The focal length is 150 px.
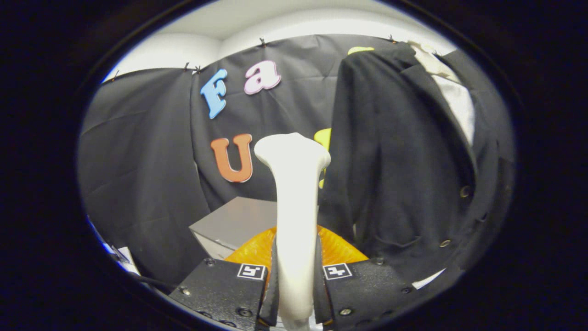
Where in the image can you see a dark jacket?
(404, 161)

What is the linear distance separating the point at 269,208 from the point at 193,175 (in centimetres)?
65.5

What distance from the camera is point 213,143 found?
0.749m

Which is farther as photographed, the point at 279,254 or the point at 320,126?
the point at 320,126

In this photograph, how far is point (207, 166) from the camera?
2.555 ft

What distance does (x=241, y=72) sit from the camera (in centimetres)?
60.4

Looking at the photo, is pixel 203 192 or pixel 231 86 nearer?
pixel 231 86

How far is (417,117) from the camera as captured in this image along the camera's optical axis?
14.3cm

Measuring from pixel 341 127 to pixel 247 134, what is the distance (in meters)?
0.572

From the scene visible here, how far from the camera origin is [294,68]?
55.4cm

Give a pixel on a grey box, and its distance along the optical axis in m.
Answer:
(239, 223), 0.381 m

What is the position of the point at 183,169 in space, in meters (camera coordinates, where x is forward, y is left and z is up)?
(0.714, 0.708, -0.018)

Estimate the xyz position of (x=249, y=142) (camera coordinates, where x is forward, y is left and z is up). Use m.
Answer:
(0.701, 0.241, 0.142)

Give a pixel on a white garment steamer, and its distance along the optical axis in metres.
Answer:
[295,197], 0.108 metres

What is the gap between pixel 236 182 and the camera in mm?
789

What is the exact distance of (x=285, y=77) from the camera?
57.6 cm

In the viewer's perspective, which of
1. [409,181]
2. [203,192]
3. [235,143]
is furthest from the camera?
[203,192]

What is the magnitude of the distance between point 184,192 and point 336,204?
2.950 feet

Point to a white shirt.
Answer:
(455, 99)

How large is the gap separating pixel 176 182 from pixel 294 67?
0.972m

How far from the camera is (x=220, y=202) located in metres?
0.851
